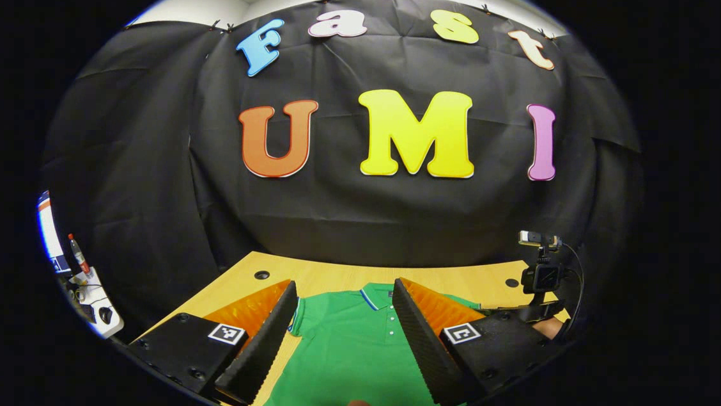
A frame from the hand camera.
(1) Is the camera more than 0.4 m away from the bench at pixel (326, 276)?
Solution: yes
(2) Can you tell how far the point at (290, 212) is from the camera?
Solution: around 0.662 m
(3) Range to the point at (248, 98)?
Solution: around 0.619 m
(4) Does the point at (247, 305) appear deeper in the image than the point at (516, 152)?
Solution: no
(5) When you look at this picture and think about how far things are from the camera, which would you say is nearer, the point at (449, 315) or the point at (430, 281)?
Solution: the point at (449, 315)
(6) depth of the point at (328, 257)
Solution: around 0.691 m
(7) Using depth, how far is the point at (248, 98) from the bench at pixel (326, 276)?
Solution: around 0.804 m
